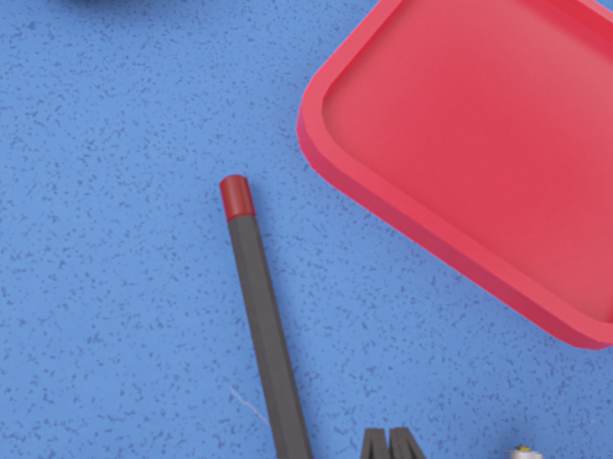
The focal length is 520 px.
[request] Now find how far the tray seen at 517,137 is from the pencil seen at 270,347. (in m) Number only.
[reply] 0.120
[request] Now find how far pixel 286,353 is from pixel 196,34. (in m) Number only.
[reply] 0.114
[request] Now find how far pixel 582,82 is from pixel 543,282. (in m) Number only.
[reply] 0.095
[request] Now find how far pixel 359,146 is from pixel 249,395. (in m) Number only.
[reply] 0.085
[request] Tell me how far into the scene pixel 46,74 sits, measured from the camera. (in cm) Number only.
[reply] 16.3
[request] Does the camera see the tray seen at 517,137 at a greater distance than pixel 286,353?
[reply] Yes.
